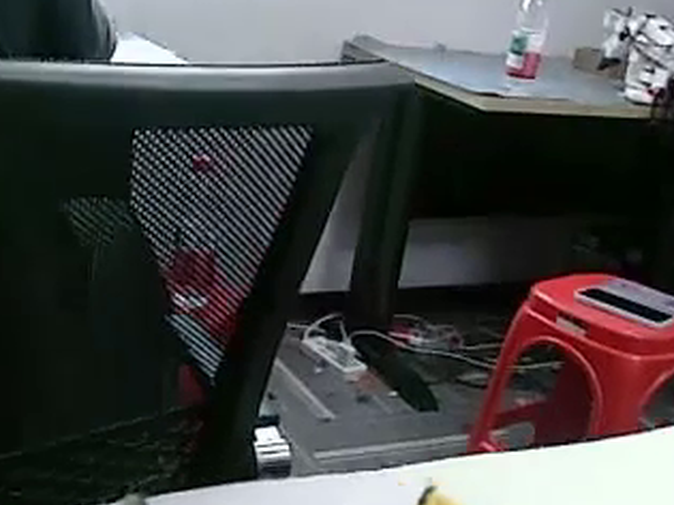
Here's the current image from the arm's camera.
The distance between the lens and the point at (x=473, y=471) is 1.7 feet.
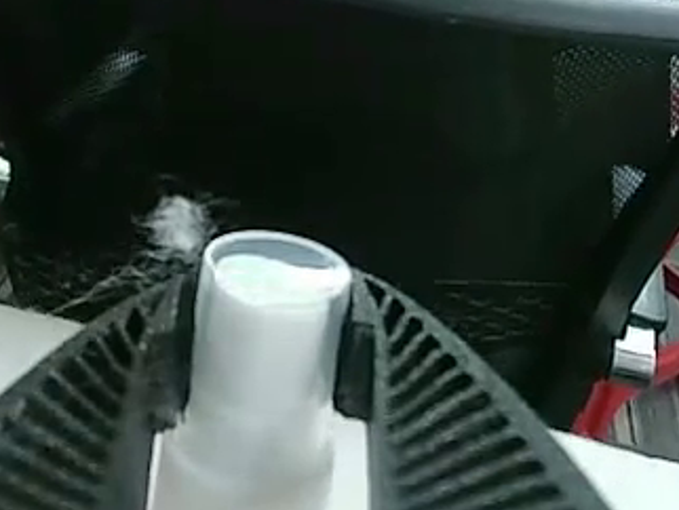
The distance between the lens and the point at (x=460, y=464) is 0.3 feet.
